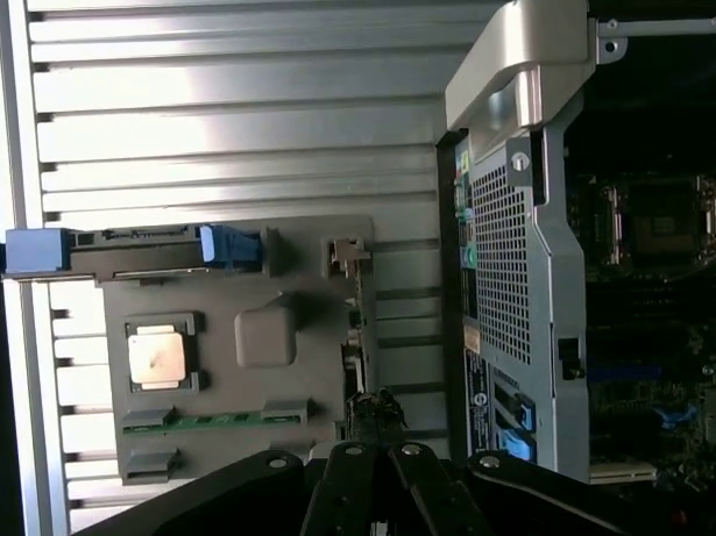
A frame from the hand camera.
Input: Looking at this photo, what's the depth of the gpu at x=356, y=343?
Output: Roughly 30.8 cm
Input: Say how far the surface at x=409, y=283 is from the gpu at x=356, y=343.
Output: Roughly 9.3 cm
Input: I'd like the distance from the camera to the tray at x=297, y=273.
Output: Roughly 37.2 cm
